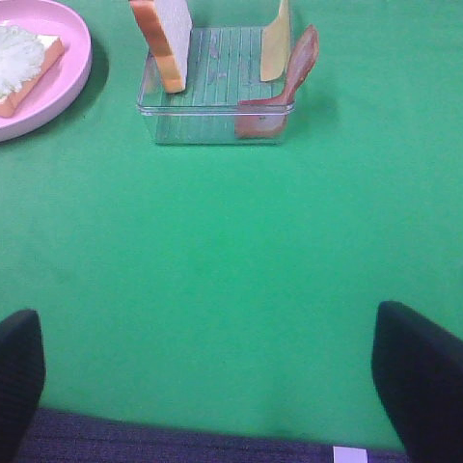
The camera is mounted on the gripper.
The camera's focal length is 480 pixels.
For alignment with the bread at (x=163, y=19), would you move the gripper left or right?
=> left
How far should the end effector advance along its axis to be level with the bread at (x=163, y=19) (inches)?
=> 13.8
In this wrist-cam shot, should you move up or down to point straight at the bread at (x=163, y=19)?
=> up
